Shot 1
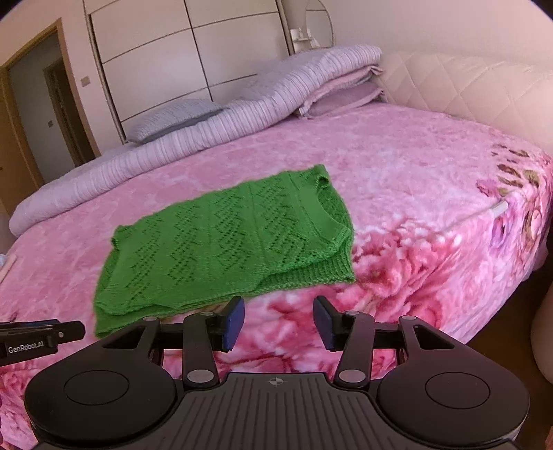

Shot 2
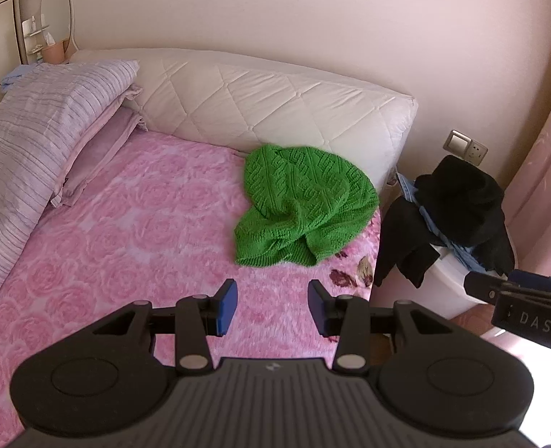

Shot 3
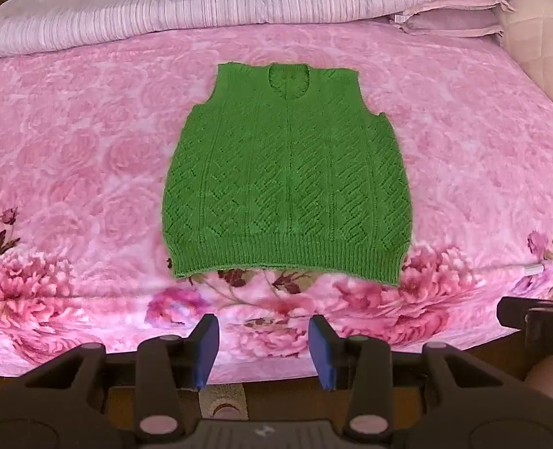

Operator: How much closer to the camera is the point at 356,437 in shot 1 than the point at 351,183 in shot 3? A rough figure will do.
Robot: 534 millimeters.
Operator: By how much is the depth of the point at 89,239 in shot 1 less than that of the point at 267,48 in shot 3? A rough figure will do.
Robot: 303 millimeters.
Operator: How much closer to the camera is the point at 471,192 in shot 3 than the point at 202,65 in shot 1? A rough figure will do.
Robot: 1104 millimeters.
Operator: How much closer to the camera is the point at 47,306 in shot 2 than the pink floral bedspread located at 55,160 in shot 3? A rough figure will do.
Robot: 179 millimeters.
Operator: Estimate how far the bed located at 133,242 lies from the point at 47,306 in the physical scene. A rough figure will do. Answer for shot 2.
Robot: 285 millimeters.
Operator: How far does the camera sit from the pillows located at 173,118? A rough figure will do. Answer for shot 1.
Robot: 898 millimeters.
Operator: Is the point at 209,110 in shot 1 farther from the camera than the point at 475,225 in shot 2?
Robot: Yep.
